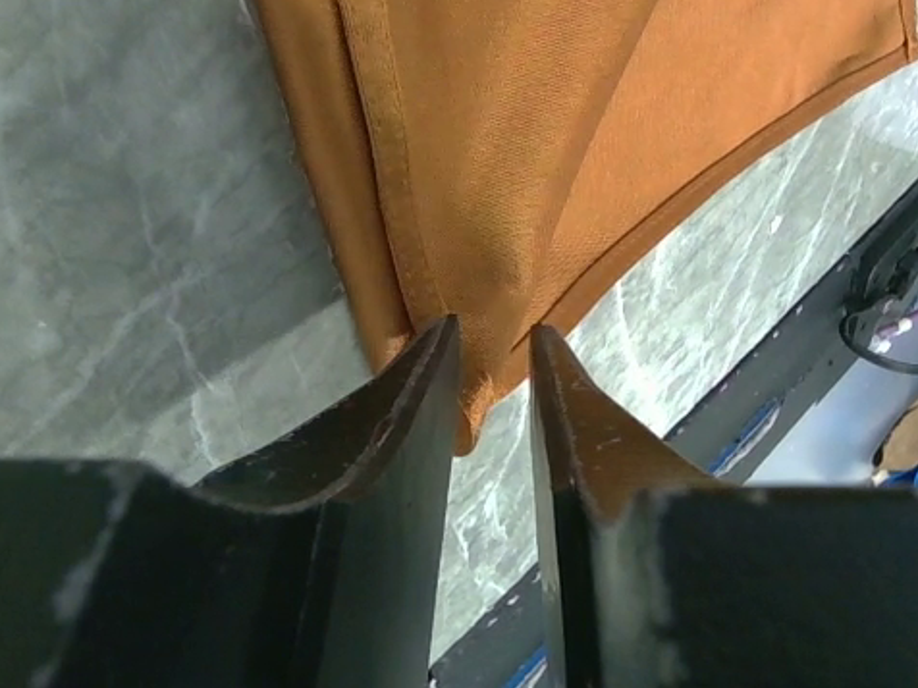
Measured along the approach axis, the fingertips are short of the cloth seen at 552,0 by 5.4 cm.
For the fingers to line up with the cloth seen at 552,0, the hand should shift 1.1 cm right.
